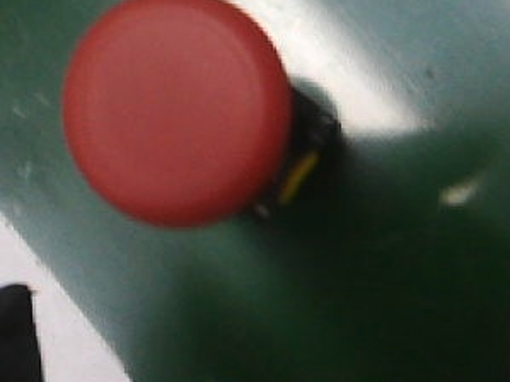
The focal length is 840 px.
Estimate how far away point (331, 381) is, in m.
0.199
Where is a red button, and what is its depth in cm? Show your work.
Pixel: (176, 84)
Endpoints: (63, 107), (290, 107)
Span in the image = 290 − 63 = 227 px
True span ≈ 3.0 cm
Depth = focal length × true span ÷ span in the image = 840 × 3.0 ÷ 227 = 11.1 cm
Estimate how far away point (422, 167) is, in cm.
19.9
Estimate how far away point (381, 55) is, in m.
0.203
